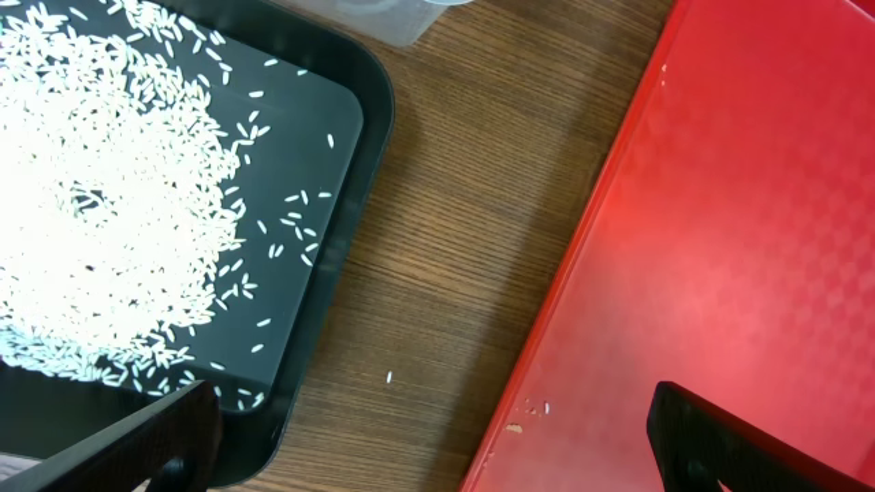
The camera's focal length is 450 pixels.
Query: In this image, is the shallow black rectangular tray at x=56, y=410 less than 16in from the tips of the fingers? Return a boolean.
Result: True
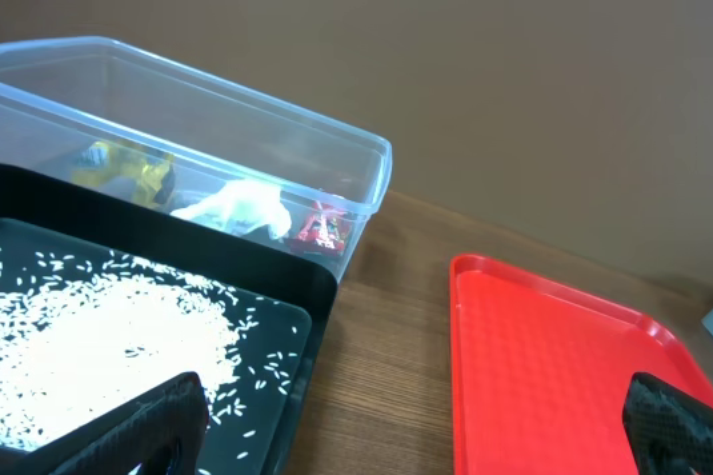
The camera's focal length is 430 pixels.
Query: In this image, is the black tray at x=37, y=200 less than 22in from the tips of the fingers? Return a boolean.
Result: True
